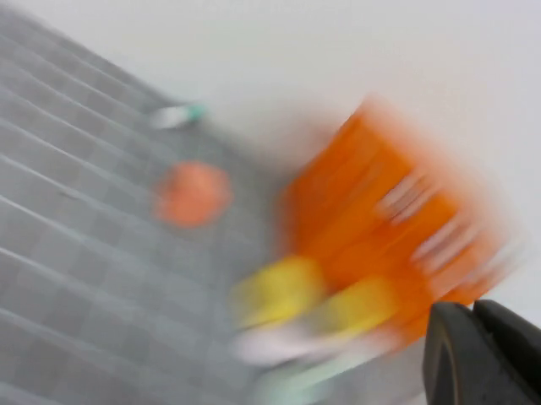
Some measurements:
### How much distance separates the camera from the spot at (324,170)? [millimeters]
545 mm

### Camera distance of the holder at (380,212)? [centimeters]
45.5 cm

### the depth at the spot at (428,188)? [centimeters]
46.0 cm

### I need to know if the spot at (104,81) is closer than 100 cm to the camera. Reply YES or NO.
YES

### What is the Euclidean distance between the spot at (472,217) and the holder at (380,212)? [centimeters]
8.6 cm

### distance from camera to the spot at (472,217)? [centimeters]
46.7 cm

